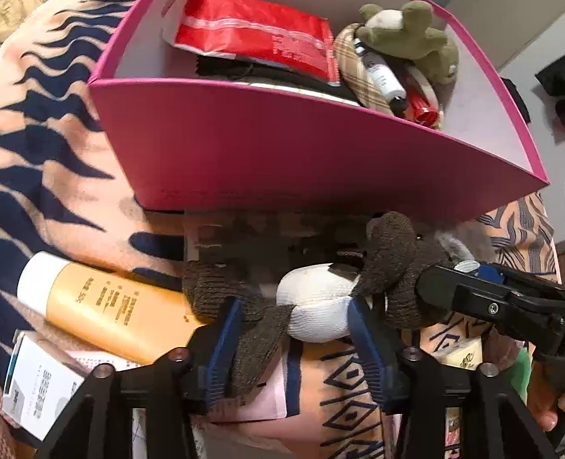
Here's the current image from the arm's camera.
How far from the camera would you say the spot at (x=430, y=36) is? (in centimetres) 17.1
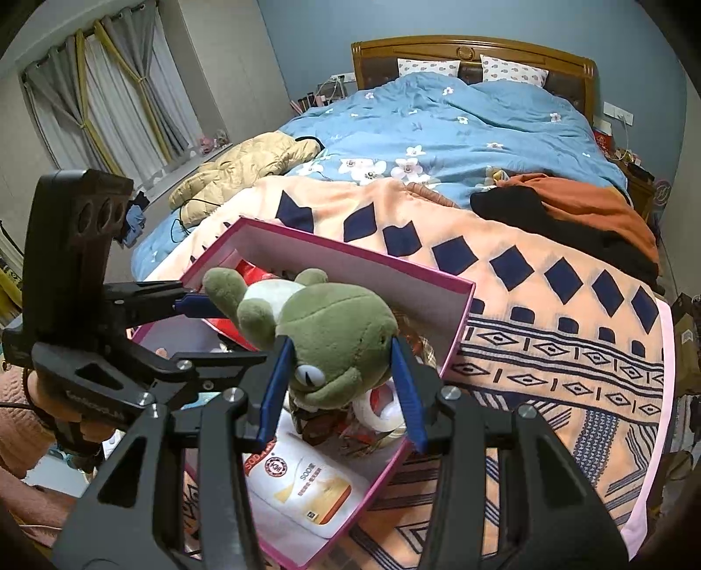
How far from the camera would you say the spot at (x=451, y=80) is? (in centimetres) 113.3
